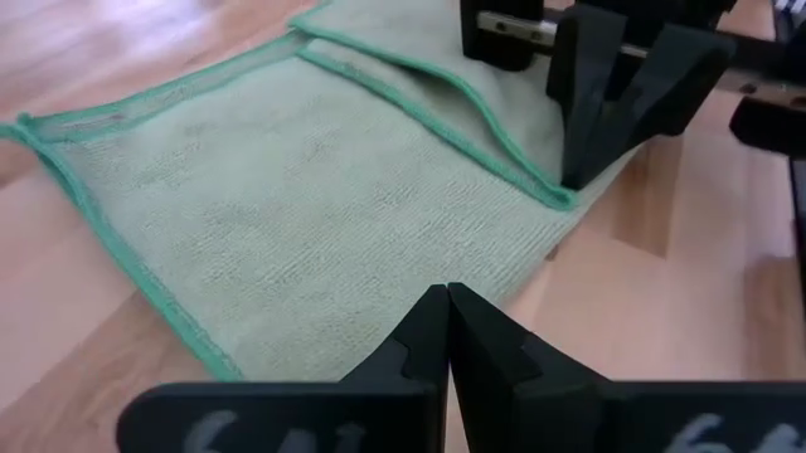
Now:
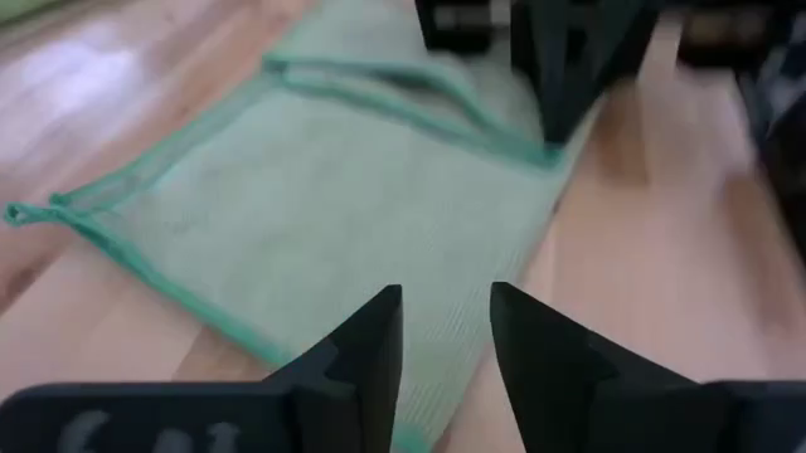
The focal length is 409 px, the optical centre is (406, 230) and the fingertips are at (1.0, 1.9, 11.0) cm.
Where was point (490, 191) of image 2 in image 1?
[487, 216]
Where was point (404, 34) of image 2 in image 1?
[441, 33]
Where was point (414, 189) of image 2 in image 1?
[404, 195]
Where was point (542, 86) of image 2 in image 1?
[571, 119]
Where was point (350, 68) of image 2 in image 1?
[374, 54]
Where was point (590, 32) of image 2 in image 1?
[638, 72]
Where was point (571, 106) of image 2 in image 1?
[599, 145]
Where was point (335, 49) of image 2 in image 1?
[364, 31]
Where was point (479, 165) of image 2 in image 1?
[483, 185]
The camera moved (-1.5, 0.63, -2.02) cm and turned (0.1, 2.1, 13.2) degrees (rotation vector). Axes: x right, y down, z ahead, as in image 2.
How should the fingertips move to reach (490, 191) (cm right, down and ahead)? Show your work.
Match in image 1: (487, 216)
Lens distortion: small
Without the rotation = (487, 216) rotated by (-0.1, -2.1, -13.2) degrees = (466, 200)
Disparity in x = 466 - 490 = -24 px
Pixels from centre = 466 - 406 = 60 px
Depth = (focal length * move right - pixels from centre * move ahead) / disparity = (409 * (-1.5) - 60 * (-2.02)) / (-24) = (-613.5 - (-121.2)) / (-24) = -492.3 / (-24) = 20.5 cm
Right of the camera = (x - centre x) * depth / focal length = (490 - 406) * 20.5 / 409 = 4.2 cm
Down from the camera = (y - centre y) * depth / focal length = (191 - 230) * 20.5 / 409 = -2.0 cm
Offset = (right, down, depth) - fingertips = (4.2, -2.0, 20.5) - (1.0, 1.9, 11.0) = (3.2, -3.9, 9.5) cm
Between the fingers? no
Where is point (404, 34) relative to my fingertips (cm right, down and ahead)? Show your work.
Match in image 1: (441, 33)
Lens distortion: small
Without the rotation = (441, 33) rotated by (-0.1, -2.1, -13.2) degrees = (380, 33)
Disparity in x = 380 - 404 = -24 px
Pixels from centre = 380 - 406 = -26 px
Depth = (focal length * move right - pixels from centre * move ahead) / disparity = (409 * (-1.5) - (-26) * (-2.02)) / (-24) = (-613.5 - 52.52) / (-24) = -666.02 / (-24) = 27.8 cm
Right of the camera = (x - centre x) * depth / focal length = (404 - 406) * 27.8 / 409 = -0.1 cm
Down from the camera = (y - centre y) * depth / focal length = (34 - 230) * 27.8 / 409 = -13.3 cm
Offset = (right, down, depth) - fingertips = (-0.1, -13.3, 27.8) - (1.0, 1.9, 11.0) = (-1.1, -15.2, 16.8) cm
Between the fingers? no
